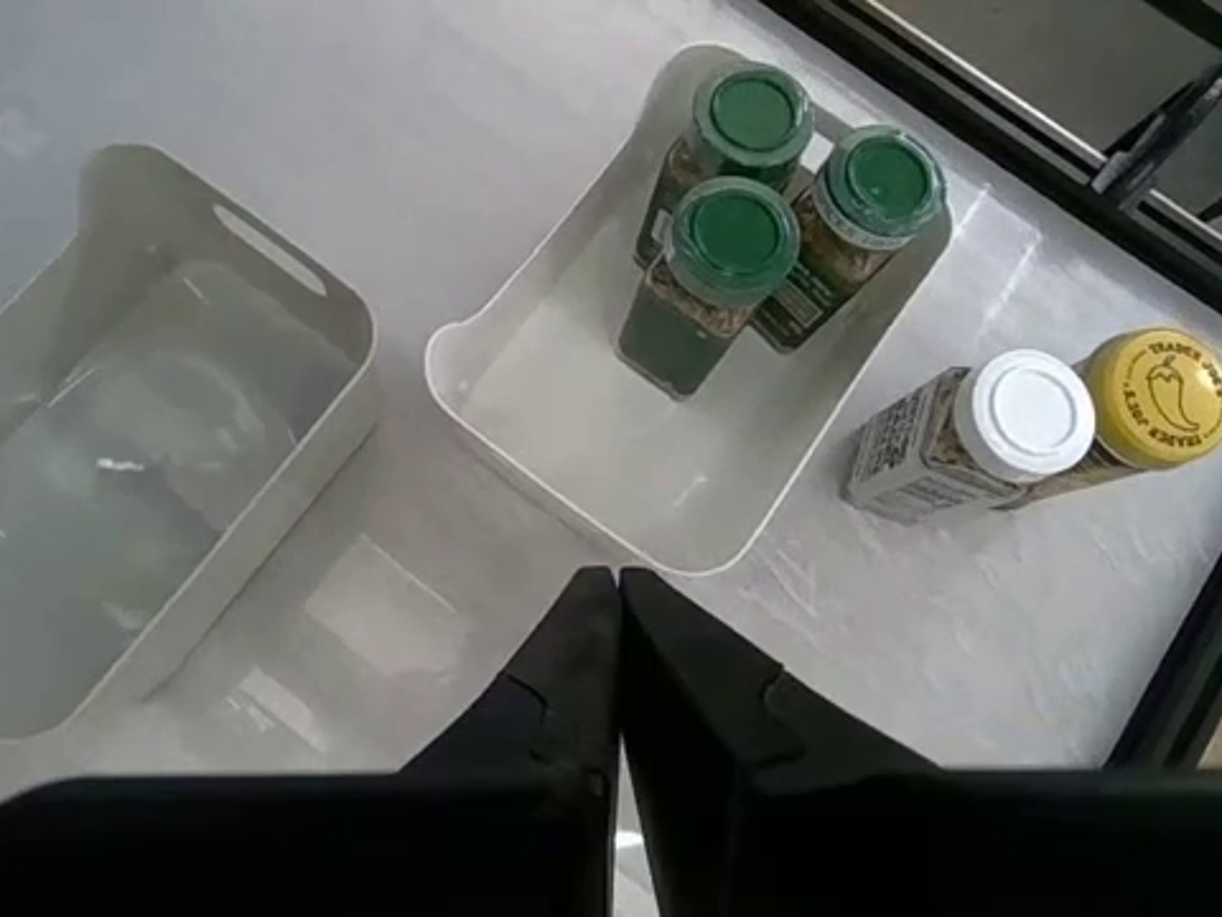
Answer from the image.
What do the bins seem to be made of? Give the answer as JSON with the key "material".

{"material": "plastic"}

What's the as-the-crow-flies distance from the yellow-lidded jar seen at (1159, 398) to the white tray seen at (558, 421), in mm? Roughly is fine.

226 millimetres

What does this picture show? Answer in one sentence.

A dark two-fingered gripper is above a pale surface with two light-coloured bins and several spice jars.

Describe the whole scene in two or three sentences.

Two light-coloured bins sit on a pale, shiny surface; the left one looks empty and the other holds three jars with green lids. To the right, a jar with a white lid and one with a yellow lid stand outside the bins. A black gripper reaches in from the bottom of the picture, and dark frame bars run along the right side.

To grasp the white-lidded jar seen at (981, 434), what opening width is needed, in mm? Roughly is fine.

54 millimetres

